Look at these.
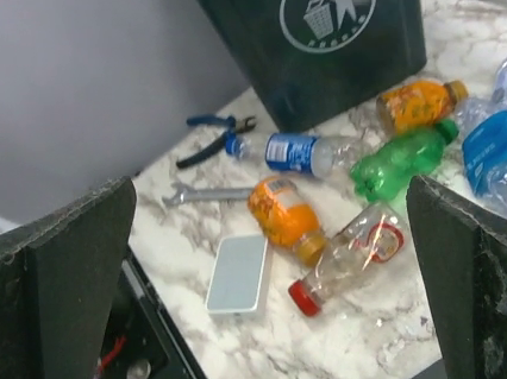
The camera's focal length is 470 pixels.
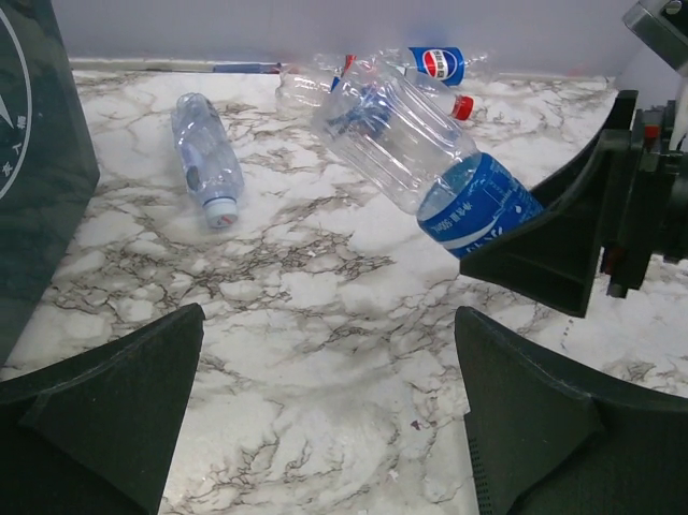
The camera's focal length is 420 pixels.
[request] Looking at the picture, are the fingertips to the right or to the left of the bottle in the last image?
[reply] Right
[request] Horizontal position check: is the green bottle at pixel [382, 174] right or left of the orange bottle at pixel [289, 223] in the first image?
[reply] Right
